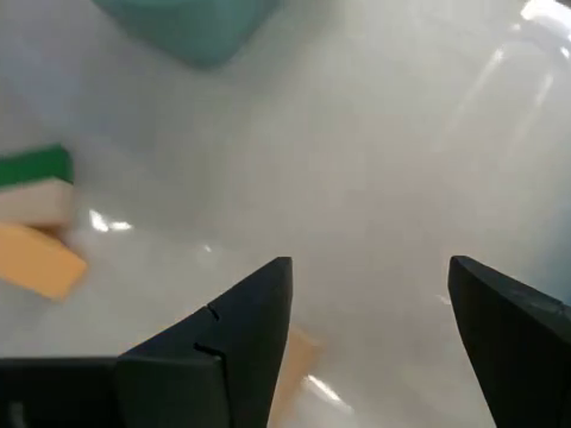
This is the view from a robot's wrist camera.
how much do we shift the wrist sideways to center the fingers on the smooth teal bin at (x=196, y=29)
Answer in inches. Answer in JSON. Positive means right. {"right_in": -4.0}
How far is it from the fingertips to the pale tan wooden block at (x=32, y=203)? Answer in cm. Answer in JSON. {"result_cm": 25.4}
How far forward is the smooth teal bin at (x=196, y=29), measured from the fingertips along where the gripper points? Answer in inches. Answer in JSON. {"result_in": 6.7}
